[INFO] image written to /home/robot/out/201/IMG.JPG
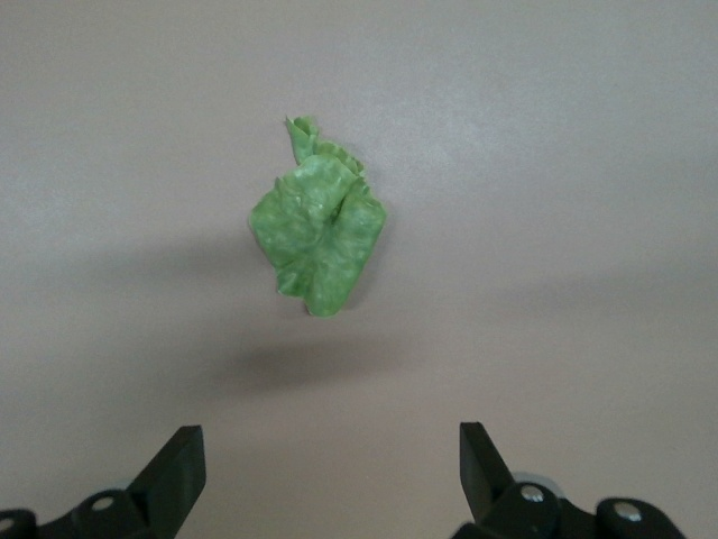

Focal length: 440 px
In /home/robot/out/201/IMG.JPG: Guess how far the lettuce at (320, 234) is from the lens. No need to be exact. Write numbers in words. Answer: Thirty centimetres
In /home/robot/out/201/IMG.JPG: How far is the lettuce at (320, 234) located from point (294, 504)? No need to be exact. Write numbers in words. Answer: Twenty-four centimetres
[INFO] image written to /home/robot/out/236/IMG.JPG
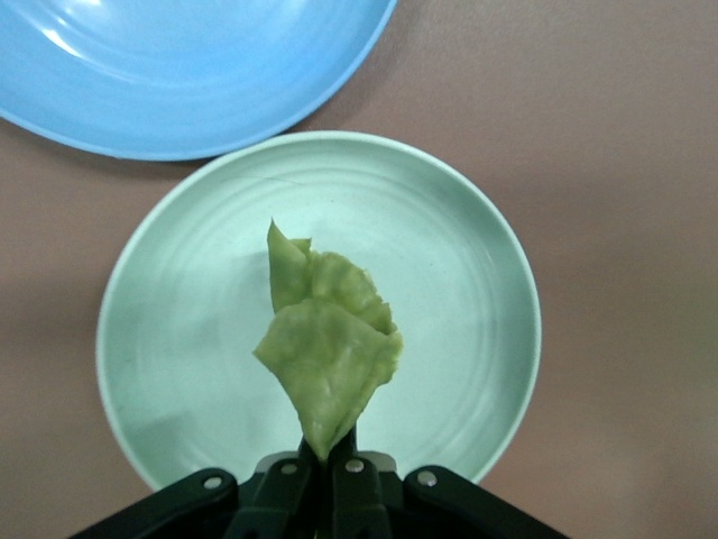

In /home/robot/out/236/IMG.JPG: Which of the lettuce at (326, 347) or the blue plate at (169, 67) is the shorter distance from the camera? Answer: The lettuce
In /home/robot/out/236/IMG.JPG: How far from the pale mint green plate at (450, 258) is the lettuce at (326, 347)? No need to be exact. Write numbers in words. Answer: Ten centimetres
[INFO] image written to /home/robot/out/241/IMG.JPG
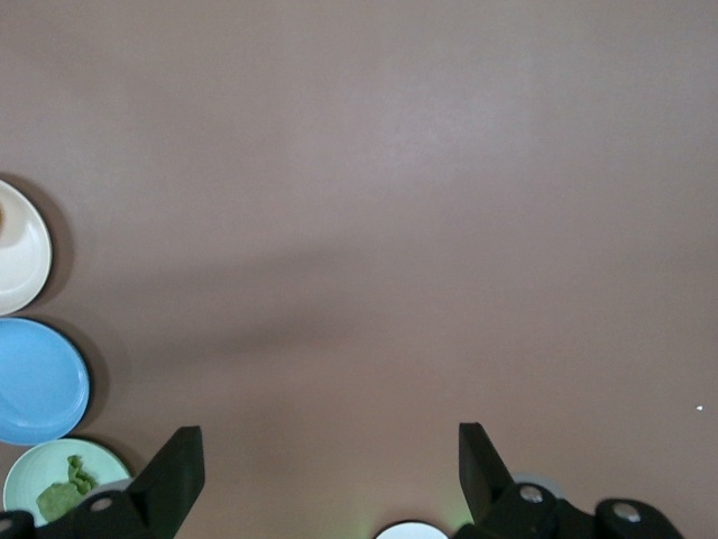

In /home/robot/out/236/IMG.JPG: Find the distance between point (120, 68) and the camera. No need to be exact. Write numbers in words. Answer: Nineteen centimetres
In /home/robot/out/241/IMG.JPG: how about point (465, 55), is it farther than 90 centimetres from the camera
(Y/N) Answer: N
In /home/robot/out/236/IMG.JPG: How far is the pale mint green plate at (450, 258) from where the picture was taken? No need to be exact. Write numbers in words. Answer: Twenty-two centimetres
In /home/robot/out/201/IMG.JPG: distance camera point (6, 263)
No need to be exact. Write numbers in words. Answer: Thirty-two centimetres
